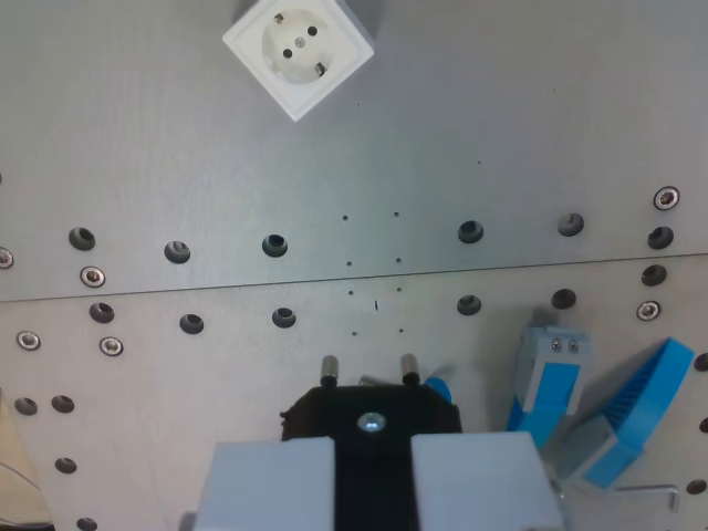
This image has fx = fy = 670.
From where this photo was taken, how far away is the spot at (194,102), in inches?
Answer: Estimated at 16.9 in.
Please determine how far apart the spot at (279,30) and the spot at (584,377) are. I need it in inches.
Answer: Estimated: 12.5 in.
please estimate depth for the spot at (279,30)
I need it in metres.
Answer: 0.368 m.
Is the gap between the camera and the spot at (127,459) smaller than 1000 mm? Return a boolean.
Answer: true
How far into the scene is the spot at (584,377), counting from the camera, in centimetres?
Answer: 48.6 cm from the camera.
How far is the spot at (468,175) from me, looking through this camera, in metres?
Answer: Close to 0.457 m.
